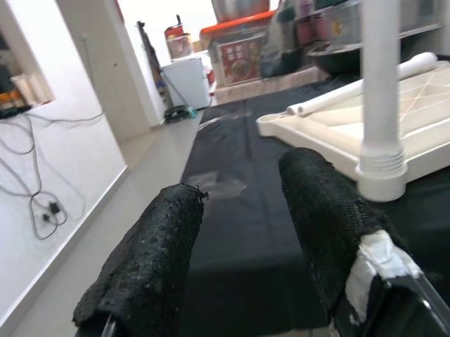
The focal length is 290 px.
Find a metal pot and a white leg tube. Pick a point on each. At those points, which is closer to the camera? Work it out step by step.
Metal pot: pixel (227, 10), depth ≈ 129.8 cm
White leg tube: pixel (382, 168), depth ≈ 32.9 cm
Comparison: 32.9 < 129.8
Answer: white leg tube
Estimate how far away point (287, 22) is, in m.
1.281
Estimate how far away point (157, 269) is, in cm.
6.1
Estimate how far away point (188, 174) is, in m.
0.571
